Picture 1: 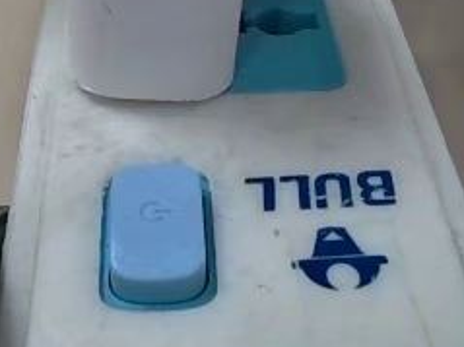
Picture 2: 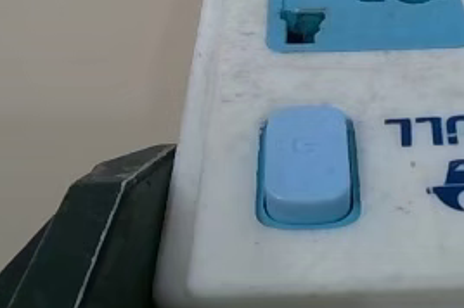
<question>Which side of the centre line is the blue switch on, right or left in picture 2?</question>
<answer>Right</answer>
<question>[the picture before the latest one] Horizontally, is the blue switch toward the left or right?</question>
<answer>Left</answer>
